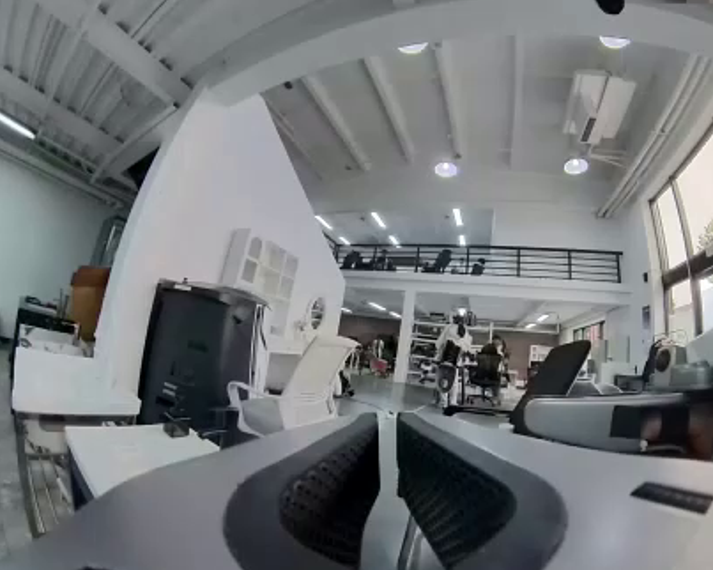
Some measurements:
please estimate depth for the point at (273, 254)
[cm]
Around 330.3 centimeters.
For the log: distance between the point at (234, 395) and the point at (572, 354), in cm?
It comes to 144.4 centimeters.
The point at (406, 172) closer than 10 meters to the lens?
yes
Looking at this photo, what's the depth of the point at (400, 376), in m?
Its depth is about 5.921 meters.
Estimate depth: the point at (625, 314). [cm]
About 405.4 centimeters.
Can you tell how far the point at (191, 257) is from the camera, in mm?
Its depth is about 2463 millimeters.
